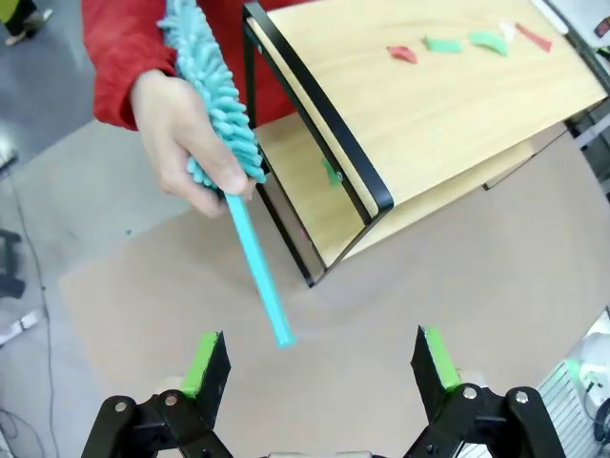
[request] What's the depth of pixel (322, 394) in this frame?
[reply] 49.6 centimetres
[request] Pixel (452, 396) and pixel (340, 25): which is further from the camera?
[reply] pixel (340, 25)
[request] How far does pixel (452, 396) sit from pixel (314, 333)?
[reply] 44.5 centimetres
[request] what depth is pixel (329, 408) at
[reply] 49.1 centimetres
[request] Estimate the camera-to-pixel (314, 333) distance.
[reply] 52.1 centimetres
